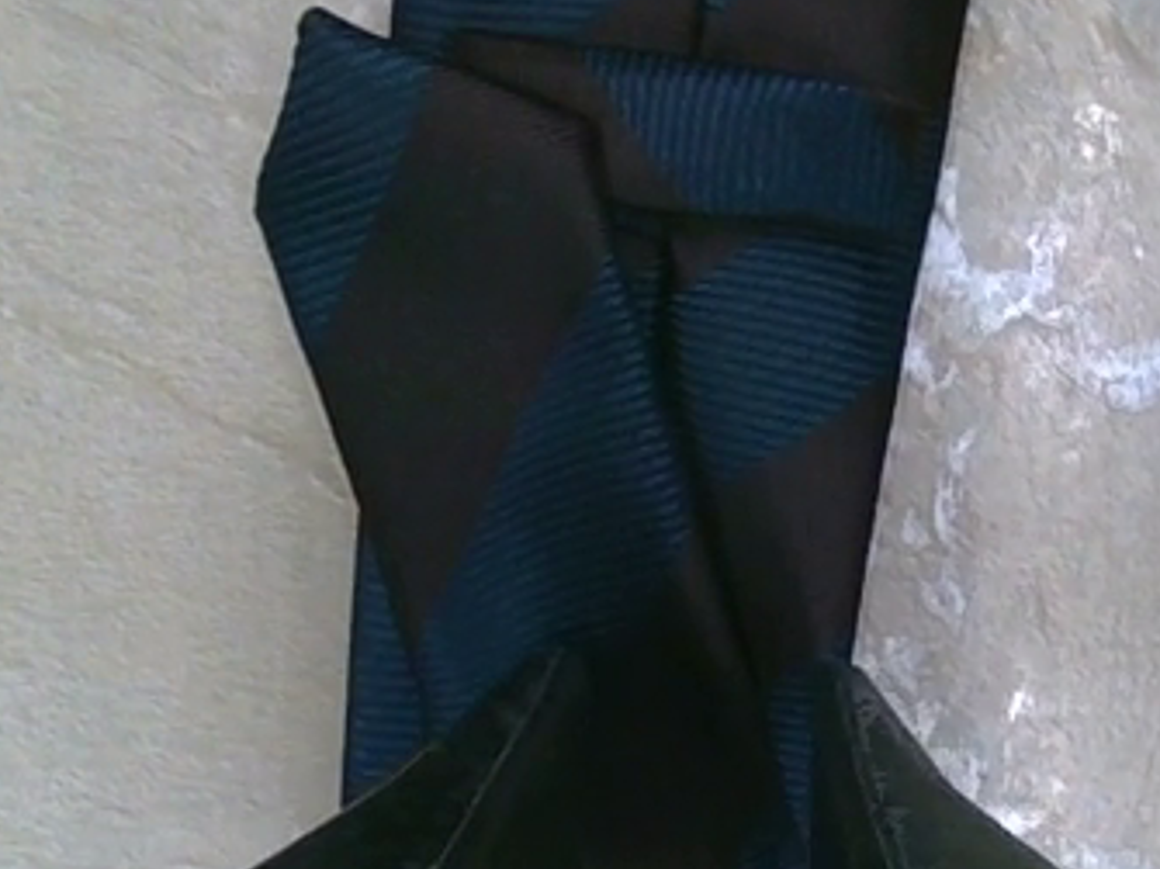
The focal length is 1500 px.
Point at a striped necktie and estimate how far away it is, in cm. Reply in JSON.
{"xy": [604, 171], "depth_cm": 14.3}
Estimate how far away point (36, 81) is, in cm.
14.7
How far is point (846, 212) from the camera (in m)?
0.15
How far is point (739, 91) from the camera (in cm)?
14.3
